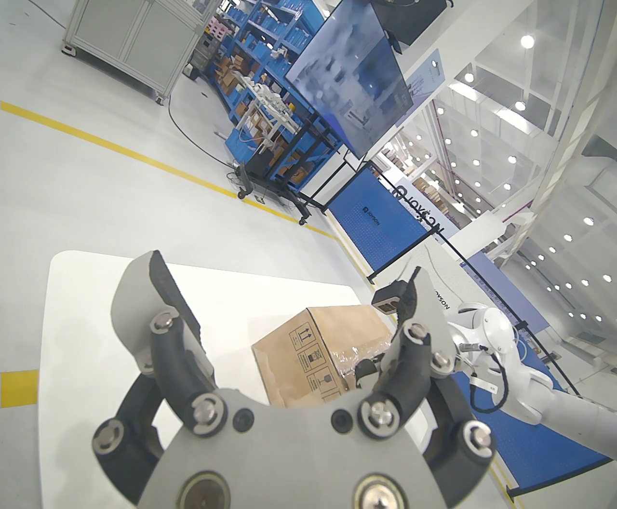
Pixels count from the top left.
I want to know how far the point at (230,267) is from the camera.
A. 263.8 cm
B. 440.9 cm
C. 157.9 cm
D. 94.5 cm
C. 157.9 cm
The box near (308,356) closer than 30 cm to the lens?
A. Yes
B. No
B. No
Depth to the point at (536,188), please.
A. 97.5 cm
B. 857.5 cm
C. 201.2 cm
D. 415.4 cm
D. 415.4 cm
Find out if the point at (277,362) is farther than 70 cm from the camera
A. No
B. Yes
A. No
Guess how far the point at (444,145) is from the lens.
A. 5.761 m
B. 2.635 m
A. 5.761 m
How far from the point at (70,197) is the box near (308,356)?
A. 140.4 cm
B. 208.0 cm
A. 140.4 cm
